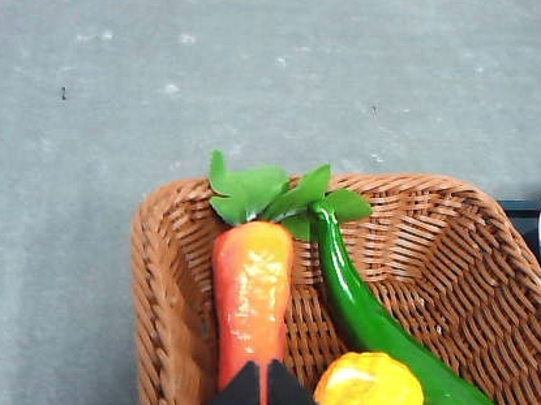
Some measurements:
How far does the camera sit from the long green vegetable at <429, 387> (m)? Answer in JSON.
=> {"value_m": 0.267}
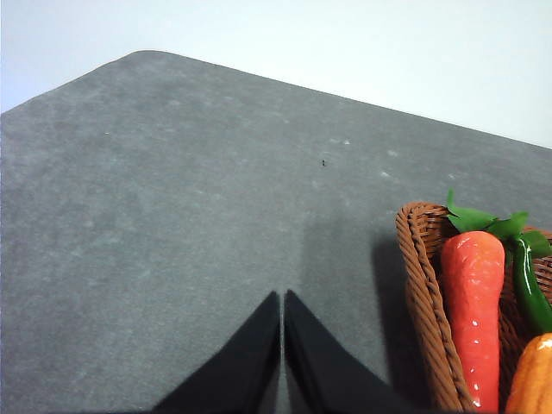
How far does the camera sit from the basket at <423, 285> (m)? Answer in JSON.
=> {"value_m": 0.229}
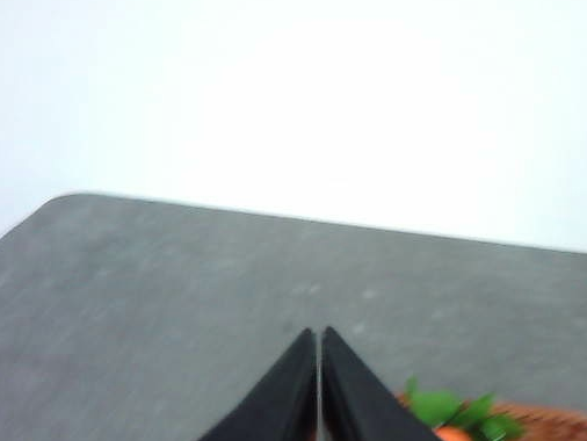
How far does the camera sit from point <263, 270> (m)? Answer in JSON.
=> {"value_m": 0.662}
